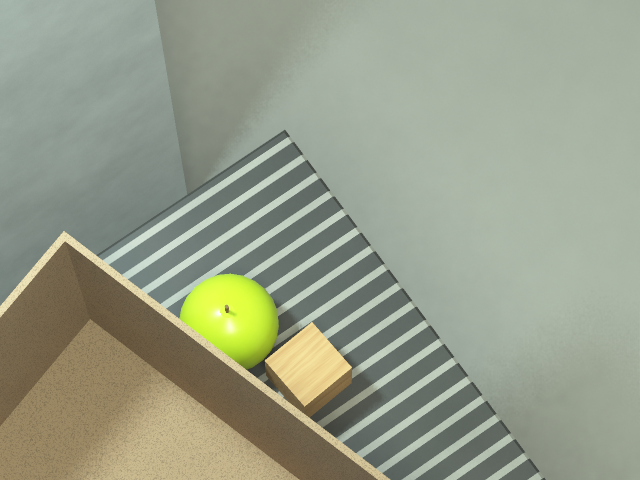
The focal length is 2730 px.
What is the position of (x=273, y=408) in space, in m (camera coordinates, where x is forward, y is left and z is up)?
(1.563, 0.027, -0.096)

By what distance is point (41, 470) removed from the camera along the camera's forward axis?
1701 millimetres

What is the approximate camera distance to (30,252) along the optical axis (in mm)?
2270

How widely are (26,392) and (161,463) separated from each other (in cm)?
9.6

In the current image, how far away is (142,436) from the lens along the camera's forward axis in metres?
1.71

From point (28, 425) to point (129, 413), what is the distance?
0.209 ft

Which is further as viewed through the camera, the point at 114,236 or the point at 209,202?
the point at 114,236

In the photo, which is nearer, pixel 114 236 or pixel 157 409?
pixel 157 409

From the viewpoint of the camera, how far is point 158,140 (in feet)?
7.33

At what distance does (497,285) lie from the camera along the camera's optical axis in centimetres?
240.6

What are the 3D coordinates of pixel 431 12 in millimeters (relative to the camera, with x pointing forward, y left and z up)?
(2483, -101, 207)

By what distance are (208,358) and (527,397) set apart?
84.4 cm

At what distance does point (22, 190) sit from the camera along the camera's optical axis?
83.99 inches

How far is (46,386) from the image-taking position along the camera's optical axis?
67.61 inches

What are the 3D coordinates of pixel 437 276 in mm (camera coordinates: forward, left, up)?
(2409, -104, -32)

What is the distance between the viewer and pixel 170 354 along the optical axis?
164.2 centimetres

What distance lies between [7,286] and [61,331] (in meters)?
0.62

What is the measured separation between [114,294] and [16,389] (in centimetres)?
12.2

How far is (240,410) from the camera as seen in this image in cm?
163.9

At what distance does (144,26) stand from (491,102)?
53.6cm
